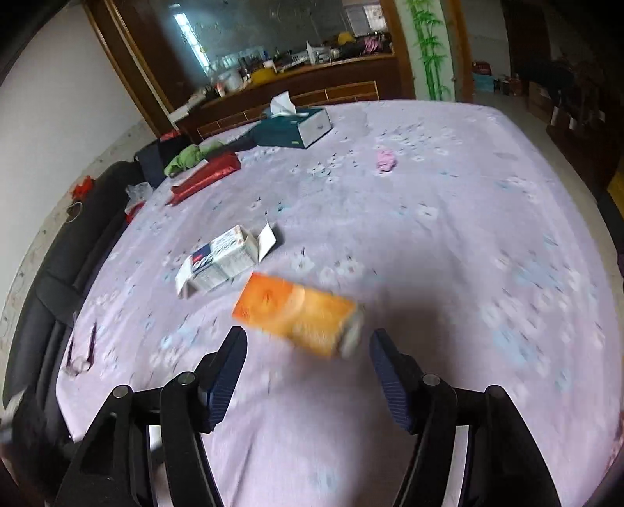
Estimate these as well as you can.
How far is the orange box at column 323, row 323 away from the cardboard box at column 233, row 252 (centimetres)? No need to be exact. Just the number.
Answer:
12
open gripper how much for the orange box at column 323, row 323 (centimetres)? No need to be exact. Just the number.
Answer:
4
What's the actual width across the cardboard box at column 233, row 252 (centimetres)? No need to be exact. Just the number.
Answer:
5
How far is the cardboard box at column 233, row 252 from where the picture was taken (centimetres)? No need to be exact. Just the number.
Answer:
24
